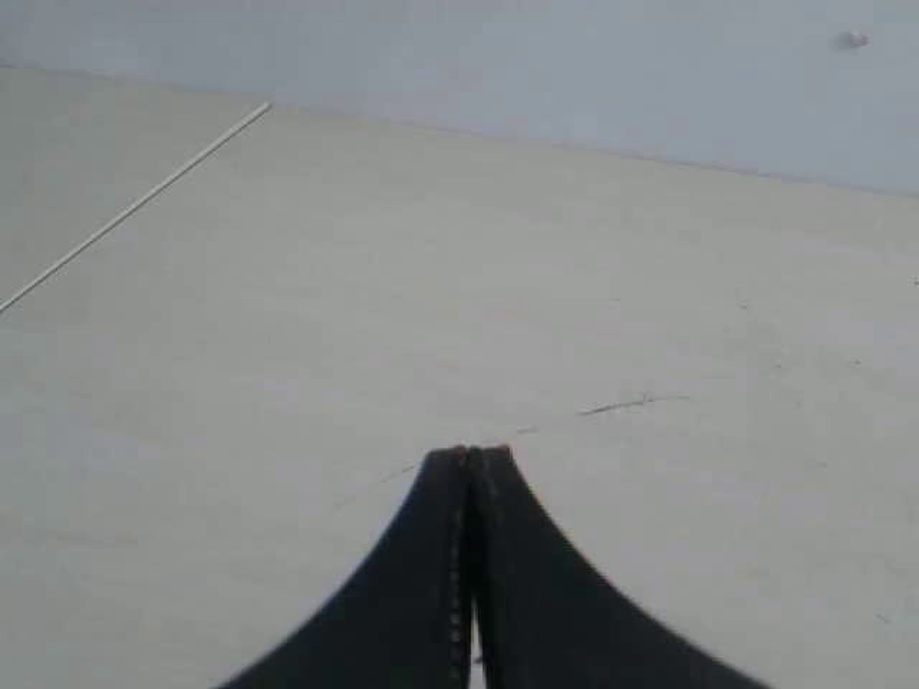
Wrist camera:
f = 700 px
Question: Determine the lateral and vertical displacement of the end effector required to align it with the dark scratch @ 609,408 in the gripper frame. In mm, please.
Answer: right 81 millimetres; down 111 millimetres

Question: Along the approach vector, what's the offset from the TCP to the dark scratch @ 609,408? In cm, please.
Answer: 24.0 centimetres

